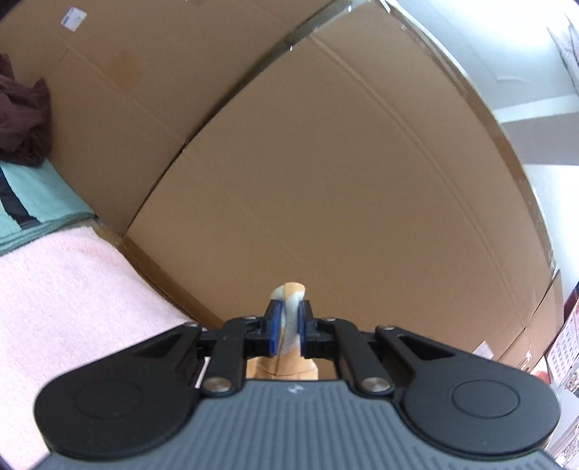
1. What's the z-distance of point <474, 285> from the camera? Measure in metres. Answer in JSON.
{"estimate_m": 0.355}
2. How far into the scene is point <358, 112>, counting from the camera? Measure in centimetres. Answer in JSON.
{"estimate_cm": 28.8}
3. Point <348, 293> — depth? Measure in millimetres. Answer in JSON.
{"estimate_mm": 342}
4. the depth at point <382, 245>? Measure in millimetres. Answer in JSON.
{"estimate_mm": 329}
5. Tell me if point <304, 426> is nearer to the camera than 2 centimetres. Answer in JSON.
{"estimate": false}
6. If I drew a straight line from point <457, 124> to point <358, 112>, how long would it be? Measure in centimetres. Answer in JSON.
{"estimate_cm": 15.4}
